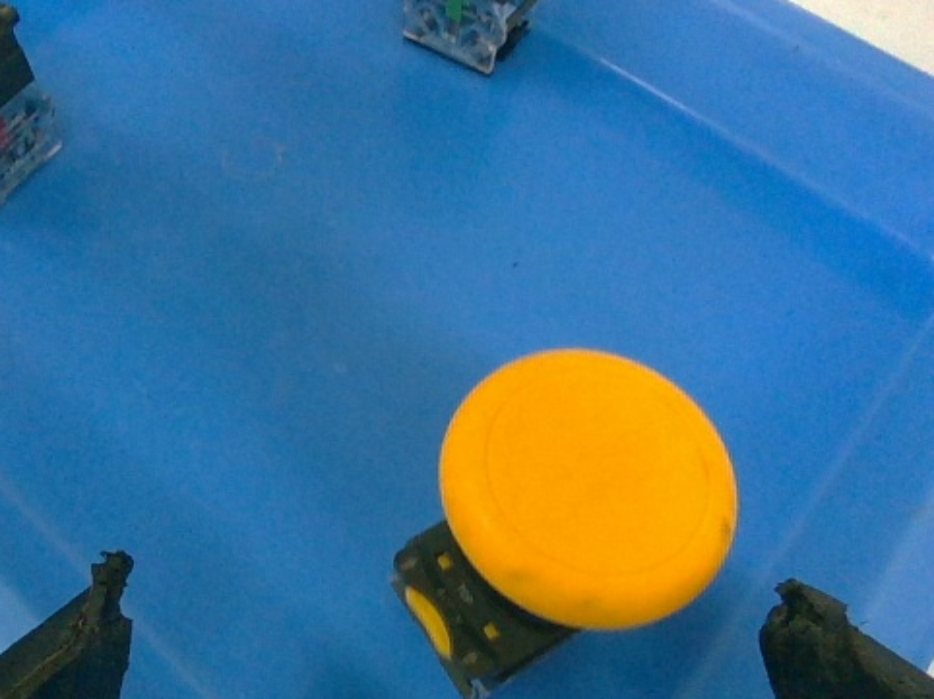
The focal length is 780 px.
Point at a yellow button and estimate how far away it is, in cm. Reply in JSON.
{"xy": [588, 486], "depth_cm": 9.5}
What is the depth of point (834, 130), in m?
0.21
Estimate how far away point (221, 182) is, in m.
0.21
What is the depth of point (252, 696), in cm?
15.1
